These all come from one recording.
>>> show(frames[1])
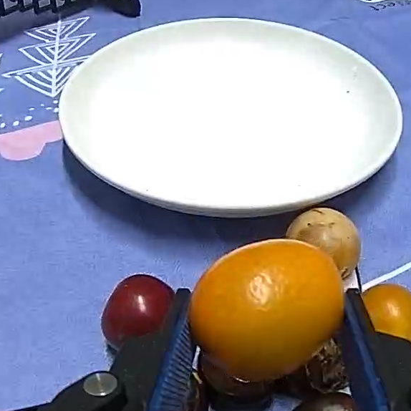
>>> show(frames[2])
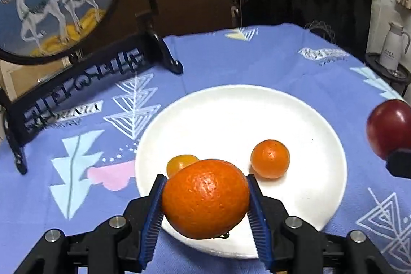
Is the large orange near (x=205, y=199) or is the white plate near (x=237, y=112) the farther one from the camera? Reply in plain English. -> Probably the white plate.
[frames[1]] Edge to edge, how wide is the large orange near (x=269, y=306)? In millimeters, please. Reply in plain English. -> It measures about 38 millimetres.
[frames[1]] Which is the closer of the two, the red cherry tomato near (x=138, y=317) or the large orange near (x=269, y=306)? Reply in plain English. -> I'd say the large orange.
